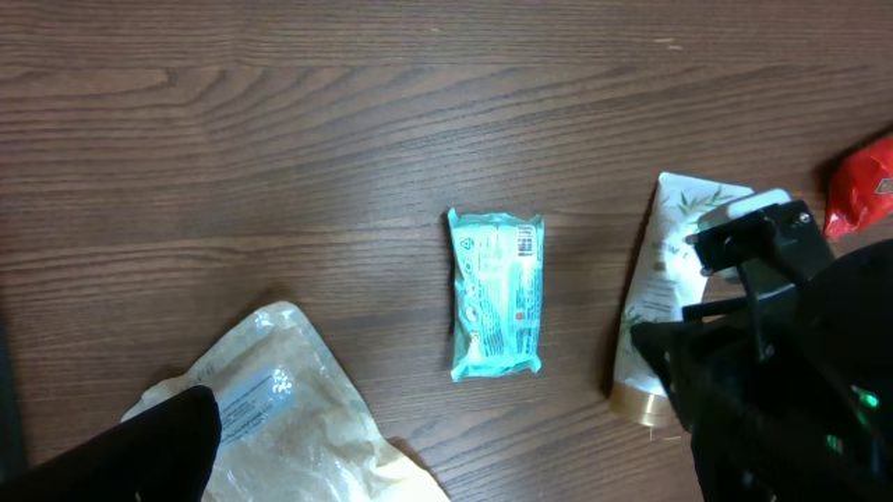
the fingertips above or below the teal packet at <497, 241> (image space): below
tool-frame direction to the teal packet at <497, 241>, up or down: down
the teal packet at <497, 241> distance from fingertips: 25.9 centimeters
